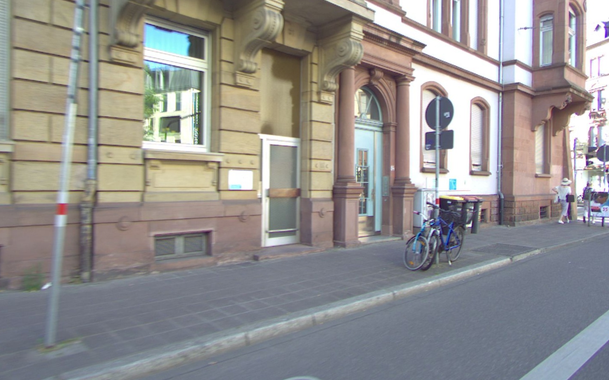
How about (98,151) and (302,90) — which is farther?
(302,90)

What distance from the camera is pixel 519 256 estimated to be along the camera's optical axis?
8977mm

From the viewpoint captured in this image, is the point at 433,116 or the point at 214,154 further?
the point at 433,116

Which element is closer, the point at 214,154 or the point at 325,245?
the point at 214,154

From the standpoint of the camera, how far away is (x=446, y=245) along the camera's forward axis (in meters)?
7.77

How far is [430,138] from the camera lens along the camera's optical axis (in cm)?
801

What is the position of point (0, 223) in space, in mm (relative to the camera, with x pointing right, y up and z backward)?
(-3755, -405, -4981)

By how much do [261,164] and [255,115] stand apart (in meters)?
0.98

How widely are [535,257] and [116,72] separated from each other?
28.1 ft

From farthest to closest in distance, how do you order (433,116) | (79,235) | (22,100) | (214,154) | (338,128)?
(338,128) → (433,116) → (214,154) → (79,235) → (22,100)

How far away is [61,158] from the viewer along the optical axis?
5.48 m

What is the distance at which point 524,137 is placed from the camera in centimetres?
1565

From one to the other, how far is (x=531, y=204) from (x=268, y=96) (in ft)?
39.4

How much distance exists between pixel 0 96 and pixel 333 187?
20.5ft

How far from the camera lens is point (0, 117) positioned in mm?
5209

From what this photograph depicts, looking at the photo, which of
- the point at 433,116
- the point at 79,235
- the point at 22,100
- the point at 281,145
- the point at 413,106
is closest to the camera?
the point at 22,100

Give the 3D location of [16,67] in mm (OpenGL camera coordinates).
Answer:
(-3649, 1497, -5079)

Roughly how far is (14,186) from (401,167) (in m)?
8.37

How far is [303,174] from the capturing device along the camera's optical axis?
8.80 metres

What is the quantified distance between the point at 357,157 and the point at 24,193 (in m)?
7.08

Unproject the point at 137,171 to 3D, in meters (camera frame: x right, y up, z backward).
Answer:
(-2.46, 0.26, -6.07)

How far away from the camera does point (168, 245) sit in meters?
6.57

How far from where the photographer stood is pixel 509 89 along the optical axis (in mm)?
15331
